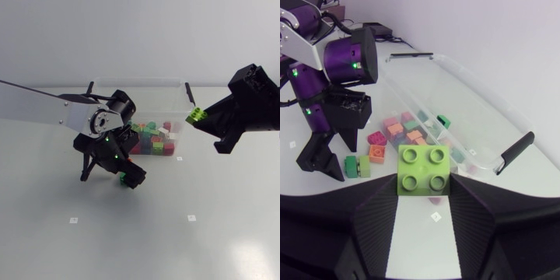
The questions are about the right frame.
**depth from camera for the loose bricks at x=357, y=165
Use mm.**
324mm

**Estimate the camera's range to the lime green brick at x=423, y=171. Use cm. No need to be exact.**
10cm

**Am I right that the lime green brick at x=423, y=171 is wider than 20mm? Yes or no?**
yes

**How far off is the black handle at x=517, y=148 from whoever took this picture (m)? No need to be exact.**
0.21m

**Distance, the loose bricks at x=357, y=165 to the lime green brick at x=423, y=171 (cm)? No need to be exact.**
26cm

